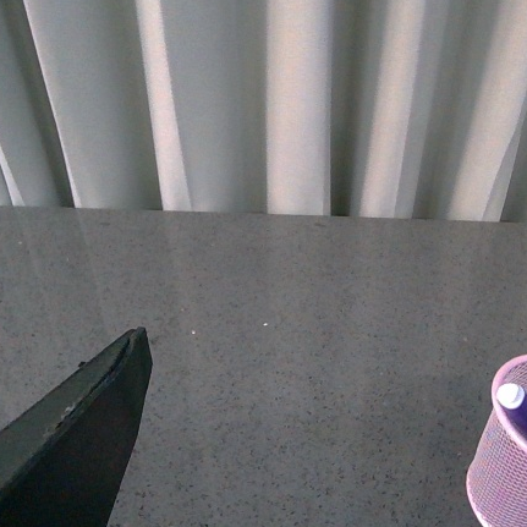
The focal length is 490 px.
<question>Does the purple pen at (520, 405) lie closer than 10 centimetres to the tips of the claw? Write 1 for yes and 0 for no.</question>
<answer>0</answer>
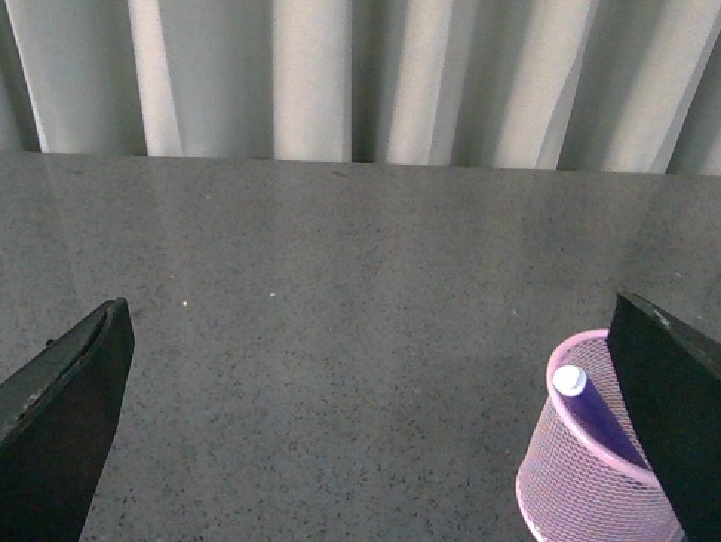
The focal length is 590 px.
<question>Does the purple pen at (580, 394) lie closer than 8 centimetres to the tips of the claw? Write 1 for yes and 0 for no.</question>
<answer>0</answer>
